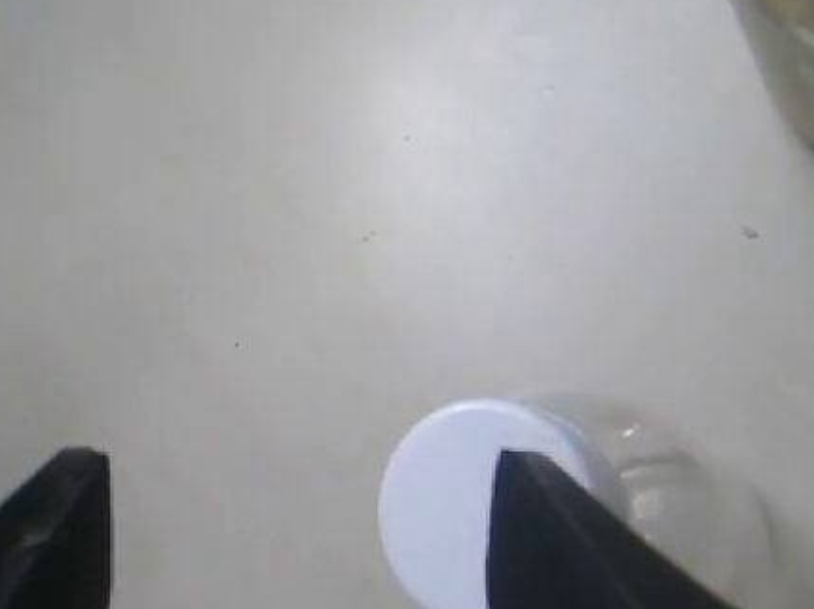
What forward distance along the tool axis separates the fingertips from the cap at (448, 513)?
Depth-wise, along the approach, the cap at (448, 513) lies in front of the fingers by 2.9 centimeters.
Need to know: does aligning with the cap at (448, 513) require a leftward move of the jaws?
no
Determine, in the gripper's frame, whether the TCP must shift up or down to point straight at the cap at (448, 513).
In the gripper frame, pointing straight at the cap at (448, 513) requires the gripper to move down.
